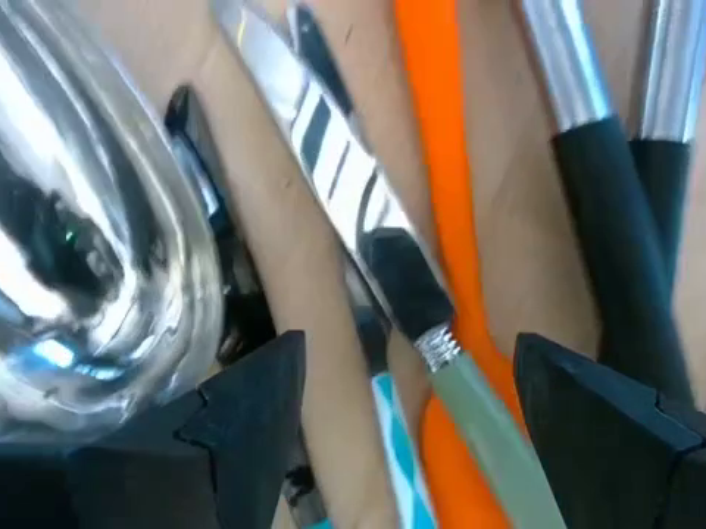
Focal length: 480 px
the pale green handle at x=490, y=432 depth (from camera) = 135 mm.
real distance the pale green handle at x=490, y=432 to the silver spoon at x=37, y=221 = 133 mm.
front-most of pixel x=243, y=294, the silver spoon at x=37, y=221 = The silver spoon at x=37, y=221.
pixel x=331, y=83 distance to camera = 138 mm.
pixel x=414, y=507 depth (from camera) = 142 mm.
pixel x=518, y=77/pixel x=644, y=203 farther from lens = Pixel x=518, y=77.
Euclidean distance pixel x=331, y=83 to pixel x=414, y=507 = 128 mm.
